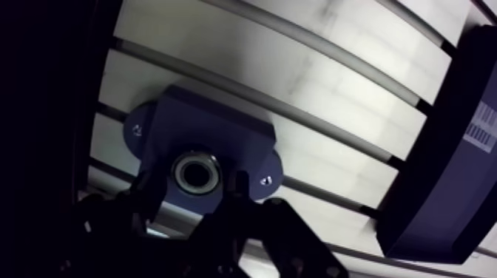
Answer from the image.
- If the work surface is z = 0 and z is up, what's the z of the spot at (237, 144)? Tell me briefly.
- It's 24 mm up.
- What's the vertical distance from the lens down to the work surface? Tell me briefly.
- The camera is at 179 mm.
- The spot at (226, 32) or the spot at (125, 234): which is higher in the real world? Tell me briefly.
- The spot at (125, 234) is higher.
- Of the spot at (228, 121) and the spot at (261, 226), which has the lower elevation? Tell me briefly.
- The spot at (228, 121) is lower.
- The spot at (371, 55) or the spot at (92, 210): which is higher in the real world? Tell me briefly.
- The spot at (92, 210) is higher.
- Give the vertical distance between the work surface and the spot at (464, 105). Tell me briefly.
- Its height is 22 mm.
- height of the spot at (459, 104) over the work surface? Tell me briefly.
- It's 17 mm up.
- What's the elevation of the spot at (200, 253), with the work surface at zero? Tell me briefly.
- It's 116 mm up.
